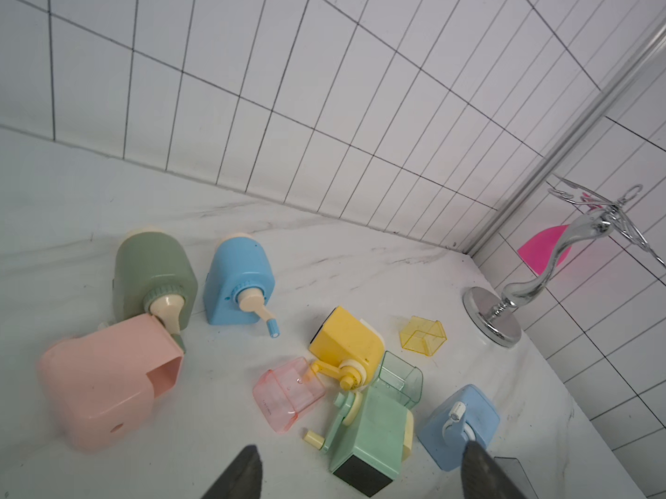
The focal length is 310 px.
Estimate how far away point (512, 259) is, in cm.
84.8
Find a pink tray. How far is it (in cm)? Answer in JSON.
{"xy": [287, 394], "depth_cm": 31.5}
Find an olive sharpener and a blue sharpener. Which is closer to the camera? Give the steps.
Olive sharpener: pixel (153, 273), depth ≈ 26.5 cm
Blue sharpener: pixel (240, 282), depth ≈ 31.9 cm
Comparison: 26.5 < 31.9
Closer: olive sharpener
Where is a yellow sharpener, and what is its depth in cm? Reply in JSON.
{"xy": [347, 344], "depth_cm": 37.1}
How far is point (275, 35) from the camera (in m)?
0.44
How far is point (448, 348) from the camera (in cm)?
55.8
